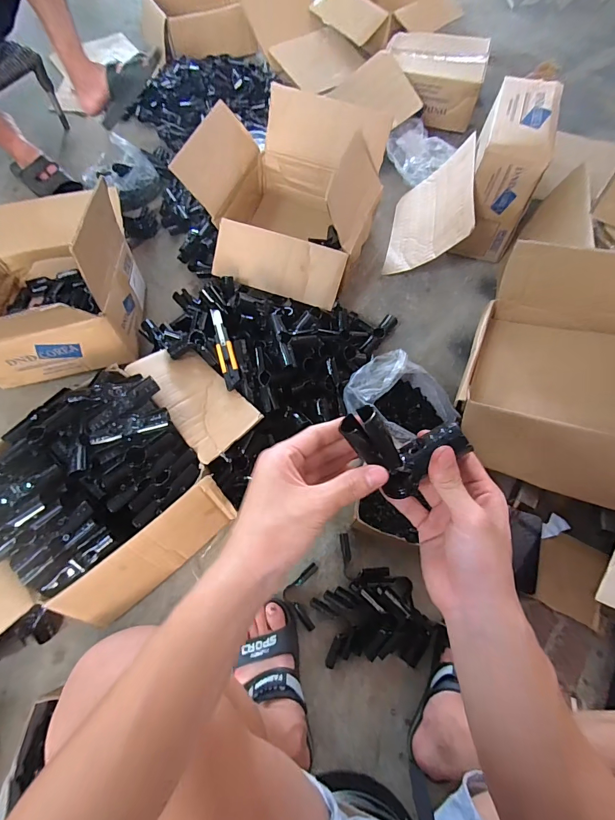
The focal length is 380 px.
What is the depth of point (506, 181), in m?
0.881
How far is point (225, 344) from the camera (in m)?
0.755
